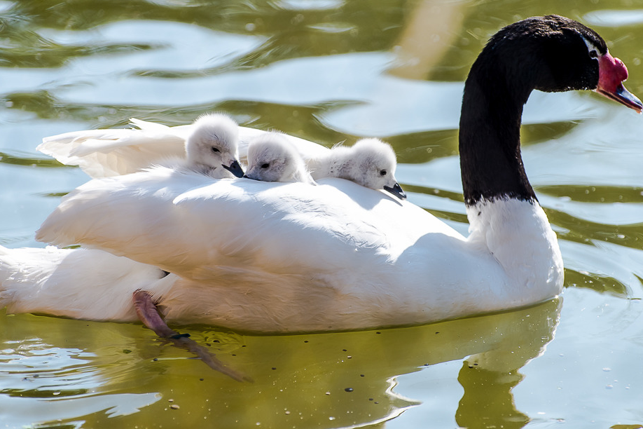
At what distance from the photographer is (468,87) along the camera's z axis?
10.2 m

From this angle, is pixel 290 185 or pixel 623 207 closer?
pixel 290 185

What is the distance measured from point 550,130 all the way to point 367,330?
465cm

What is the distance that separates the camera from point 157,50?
15927 mm

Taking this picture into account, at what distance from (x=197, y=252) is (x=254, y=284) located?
0.42 meters

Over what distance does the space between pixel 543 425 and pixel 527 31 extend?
8.69 ft

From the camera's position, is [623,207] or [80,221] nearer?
[80,221]

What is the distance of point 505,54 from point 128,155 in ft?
6.08

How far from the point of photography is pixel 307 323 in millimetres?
9270

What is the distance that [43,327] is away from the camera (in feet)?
31.3

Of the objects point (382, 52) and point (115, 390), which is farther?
point (382, 52)

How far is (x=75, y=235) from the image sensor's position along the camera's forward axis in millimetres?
8686

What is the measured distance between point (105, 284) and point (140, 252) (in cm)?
99

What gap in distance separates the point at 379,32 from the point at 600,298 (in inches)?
268

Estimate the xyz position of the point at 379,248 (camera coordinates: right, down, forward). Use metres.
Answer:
(0.25, 0.14, 8.83)

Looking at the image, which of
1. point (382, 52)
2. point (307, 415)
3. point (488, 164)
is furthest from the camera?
point (382, 52)

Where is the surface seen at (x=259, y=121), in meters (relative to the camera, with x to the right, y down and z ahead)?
(-0.41, -0.61, 13.74)

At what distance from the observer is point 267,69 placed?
15322mm

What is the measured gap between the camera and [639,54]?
16.0 m

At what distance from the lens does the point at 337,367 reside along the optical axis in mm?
8935

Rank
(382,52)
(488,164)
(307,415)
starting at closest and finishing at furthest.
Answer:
(307,415)
(488,164)
(382,52)

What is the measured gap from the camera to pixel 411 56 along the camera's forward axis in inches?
627

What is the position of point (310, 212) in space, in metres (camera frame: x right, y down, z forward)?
(-0.05, -0.01, 8.73)
